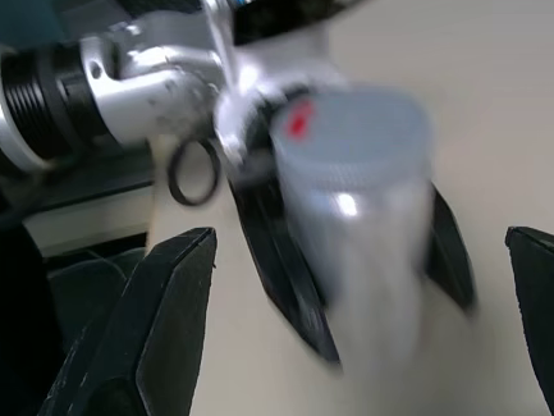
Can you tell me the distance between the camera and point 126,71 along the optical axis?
0.863 ft

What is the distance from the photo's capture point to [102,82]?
0.260 meters

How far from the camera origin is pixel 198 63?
10.41 inches

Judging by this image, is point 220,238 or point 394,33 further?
point 394,33

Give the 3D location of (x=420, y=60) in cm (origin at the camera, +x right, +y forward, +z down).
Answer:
(14.4, 49.6, -14.8)

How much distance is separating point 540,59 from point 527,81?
0.040 m

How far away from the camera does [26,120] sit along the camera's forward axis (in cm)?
26.4

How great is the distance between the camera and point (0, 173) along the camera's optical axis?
11.24 inches

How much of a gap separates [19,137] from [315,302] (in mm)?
179

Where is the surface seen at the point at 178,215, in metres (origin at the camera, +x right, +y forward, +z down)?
(-0.076, 0.401, 0.006)

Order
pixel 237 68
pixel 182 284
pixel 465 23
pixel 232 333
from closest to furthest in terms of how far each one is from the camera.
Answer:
pixel 182 284
pixel 237 68
pixel 232 333
pixel 465 23

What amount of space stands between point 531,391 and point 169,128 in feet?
0.770

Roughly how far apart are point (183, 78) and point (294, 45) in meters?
0.079

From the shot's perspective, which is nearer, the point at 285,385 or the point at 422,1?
the point at 285,385

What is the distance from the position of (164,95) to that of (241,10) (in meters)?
0.104

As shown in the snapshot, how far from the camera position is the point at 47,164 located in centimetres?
28.4

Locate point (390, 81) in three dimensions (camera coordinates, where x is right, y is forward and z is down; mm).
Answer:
(110, 478, -122)

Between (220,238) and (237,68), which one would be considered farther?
(220,238)

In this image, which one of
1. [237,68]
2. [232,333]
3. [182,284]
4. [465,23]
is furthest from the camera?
[465,23]

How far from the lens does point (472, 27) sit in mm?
526

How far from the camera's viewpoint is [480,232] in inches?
12.41

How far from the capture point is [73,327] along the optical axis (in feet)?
3.795

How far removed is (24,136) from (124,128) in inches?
1.91
